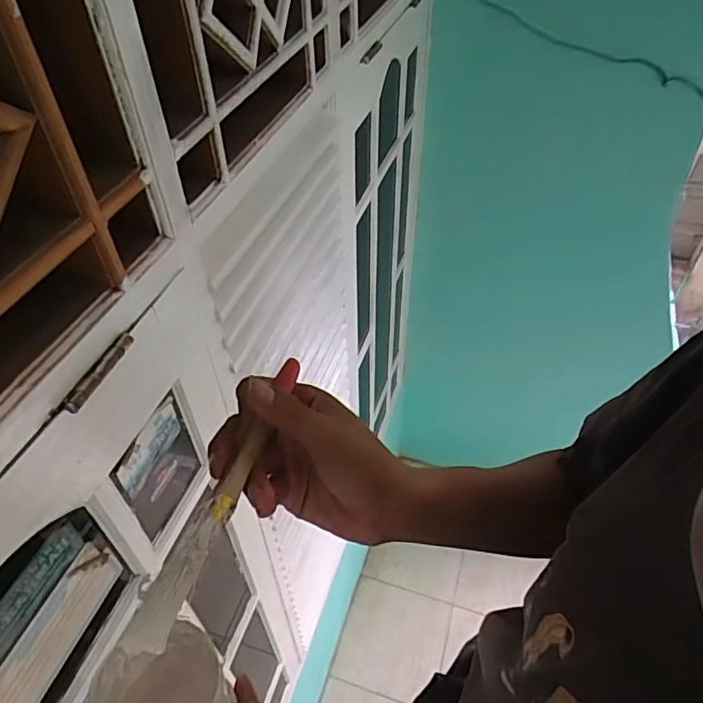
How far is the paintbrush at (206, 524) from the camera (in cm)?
27.8
